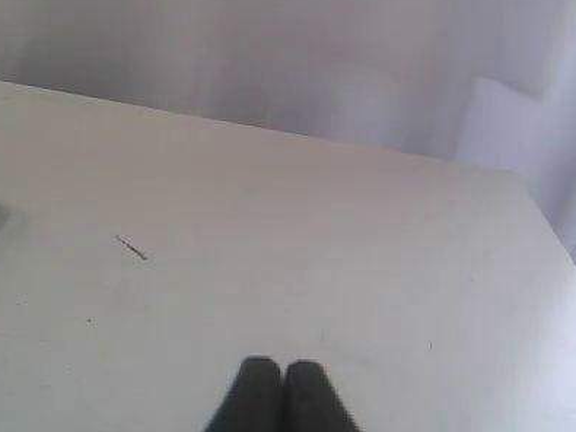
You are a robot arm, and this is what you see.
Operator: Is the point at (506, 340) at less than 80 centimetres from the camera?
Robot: yes
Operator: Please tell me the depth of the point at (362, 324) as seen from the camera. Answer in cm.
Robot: The point at (362, 324) sits about 48 centimetres away.
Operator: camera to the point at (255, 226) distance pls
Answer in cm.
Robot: Close to 57 centimetres.
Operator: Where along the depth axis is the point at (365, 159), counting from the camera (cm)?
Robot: The point at (365, 159) sits about 73 centimetres away.
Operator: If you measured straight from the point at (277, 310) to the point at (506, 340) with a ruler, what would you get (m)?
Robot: Somewhere around 0.16 metres.
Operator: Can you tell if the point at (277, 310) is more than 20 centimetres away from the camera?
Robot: yes
